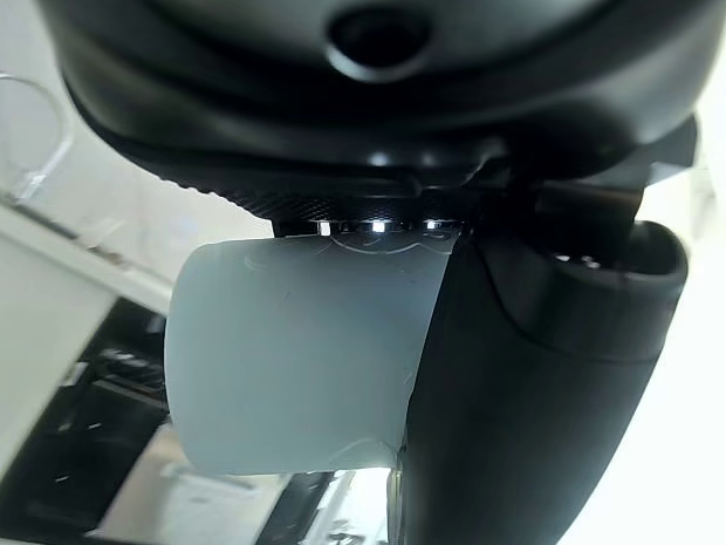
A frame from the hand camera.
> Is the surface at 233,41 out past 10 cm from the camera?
no
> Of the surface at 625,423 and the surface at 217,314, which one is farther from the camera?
the surface at 217,314
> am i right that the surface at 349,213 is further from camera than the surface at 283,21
yes
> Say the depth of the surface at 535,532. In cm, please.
6.6 cm
